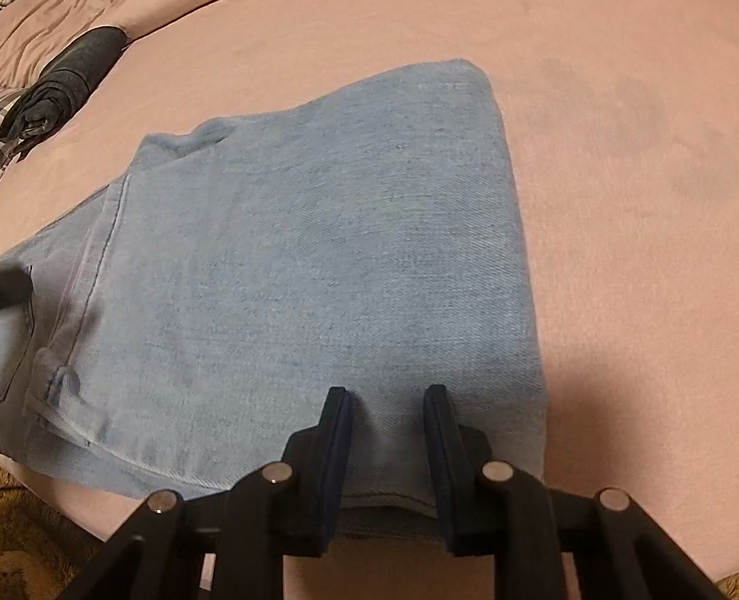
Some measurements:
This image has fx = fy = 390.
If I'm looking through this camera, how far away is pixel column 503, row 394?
approx. 0.114 m

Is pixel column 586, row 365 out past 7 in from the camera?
no

